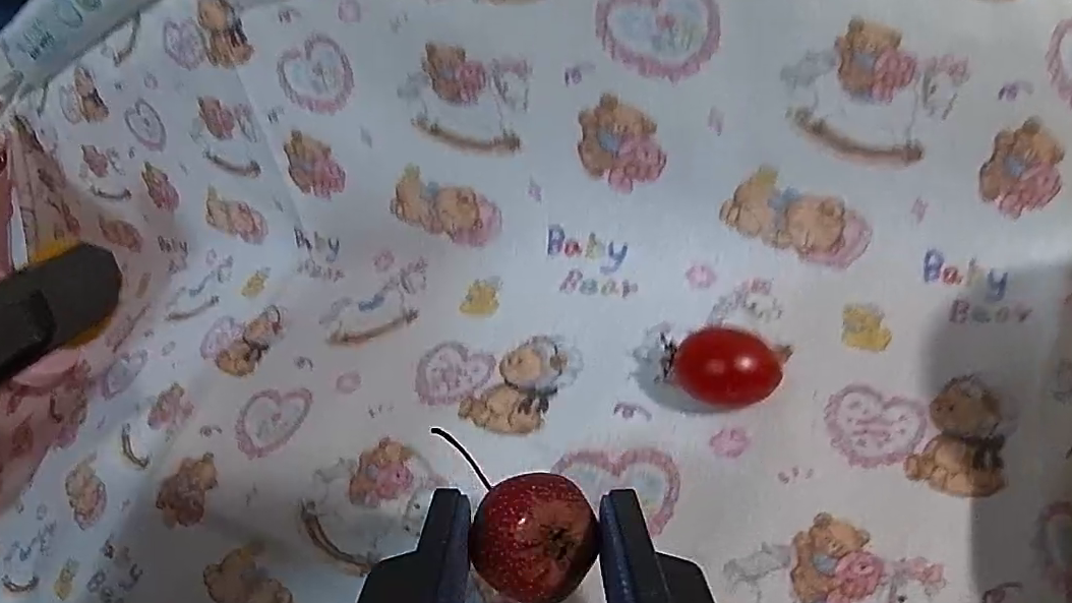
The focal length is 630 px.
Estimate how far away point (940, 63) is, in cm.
13.0
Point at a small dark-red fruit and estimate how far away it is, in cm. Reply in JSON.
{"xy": [535, 551], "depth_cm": 11.2}
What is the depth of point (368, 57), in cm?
20.0
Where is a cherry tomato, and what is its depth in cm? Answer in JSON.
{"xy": [728, 365], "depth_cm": 15.6}
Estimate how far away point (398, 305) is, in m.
0.239
